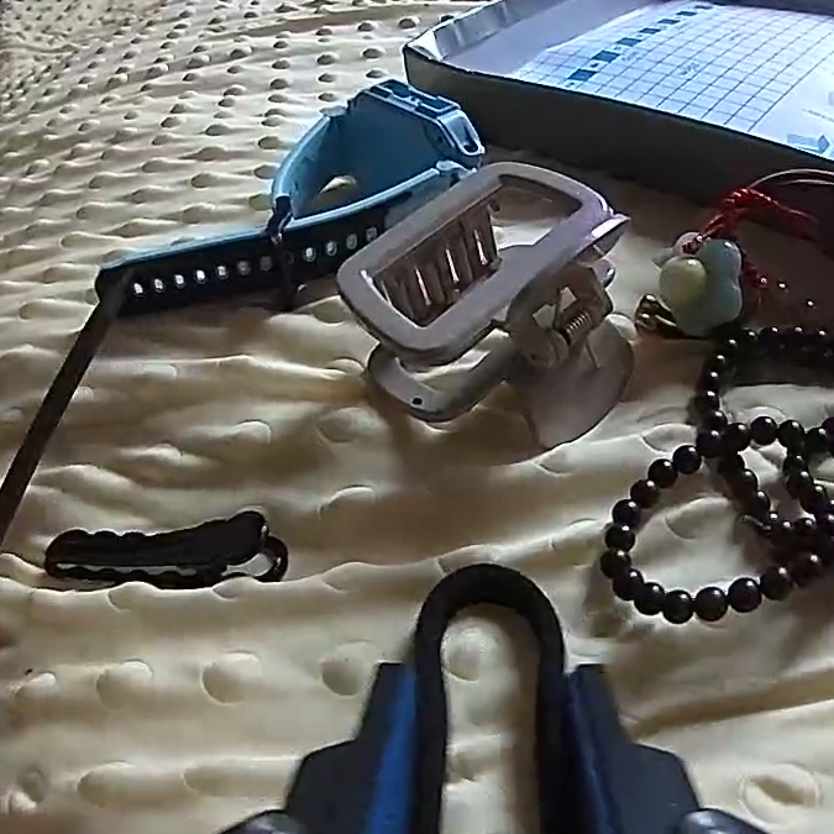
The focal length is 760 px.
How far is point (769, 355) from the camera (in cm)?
16.8
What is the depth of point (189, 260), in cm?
17.2
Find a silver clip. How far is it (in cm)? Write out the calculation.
Position in the image: (435, 284)
Edges: (353, 312), (609, 301)
Span in pixels = sqrt((609 - 353)^2 + (312 - 301)^2) = 256 px
Actual span: about 5.3 cm
Distance = focal length * actual span / span in pixels = 760 * 5.3 / 256 = 15.7 cm
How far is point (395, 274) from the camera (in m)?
0.156
